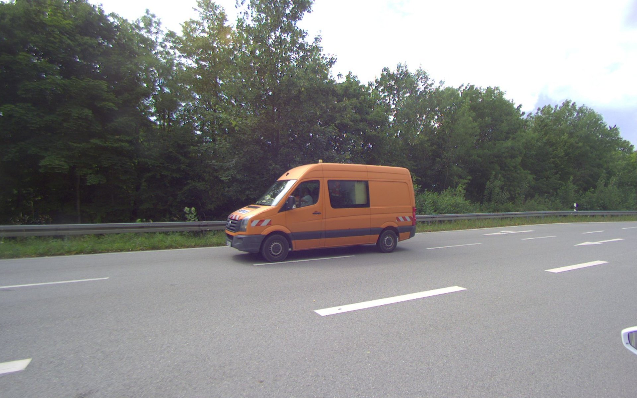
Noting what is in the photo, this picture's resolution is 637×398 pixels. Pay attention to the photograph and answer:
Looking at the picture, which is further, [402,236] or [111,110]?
[111,110]

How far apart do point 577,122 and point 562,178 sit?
6358 millimetres

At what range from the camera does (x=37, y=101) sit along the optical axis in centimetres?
1401

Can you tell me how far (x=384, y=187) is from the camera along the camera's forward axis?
1017 centimetres

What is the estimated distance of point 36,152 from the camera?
45.8 feet

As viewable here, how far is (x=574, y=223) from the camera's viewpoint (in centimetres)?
2100

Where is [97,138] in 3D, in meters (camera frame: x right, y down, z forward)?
(-9.88, -2.69, 14.47)

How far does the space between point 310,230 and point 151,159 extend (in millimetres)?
11830

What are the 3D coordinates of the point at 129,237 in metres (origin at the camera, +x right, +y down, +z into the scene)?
(-6.09, 1.11, 10.40)

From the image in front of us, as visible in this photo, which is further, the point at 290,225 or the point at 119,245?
the point at 119,245

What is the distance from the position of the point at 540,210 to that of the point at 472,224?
889 centimetres

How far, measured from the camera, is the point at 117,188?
20477mm

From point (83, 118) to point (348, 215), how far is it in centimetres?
1231

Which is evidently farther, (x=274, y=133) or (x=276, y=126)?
(x=274, y=133)

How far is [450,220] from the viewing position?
748 inches

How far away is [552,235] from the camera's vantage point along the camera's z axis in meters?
14.4

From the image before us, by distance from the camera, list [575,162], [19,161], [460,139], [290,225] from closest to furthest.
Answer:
[290,225]
[19,161]
[460,139]
[575,162]

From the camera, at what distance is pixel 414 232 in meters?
10.6

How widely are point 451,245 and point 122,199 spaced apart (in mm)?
19093

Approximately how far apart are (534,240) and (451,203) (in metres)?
8.20

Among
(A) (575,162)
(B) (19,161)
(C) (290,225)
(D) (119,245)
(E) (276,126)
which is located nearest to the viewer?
(C) (290,225)

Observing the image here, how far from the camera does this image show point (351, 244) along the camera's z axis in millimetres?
11011

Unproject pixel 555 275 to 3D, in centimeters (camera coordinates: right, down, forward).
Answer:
(490, 148, 680)
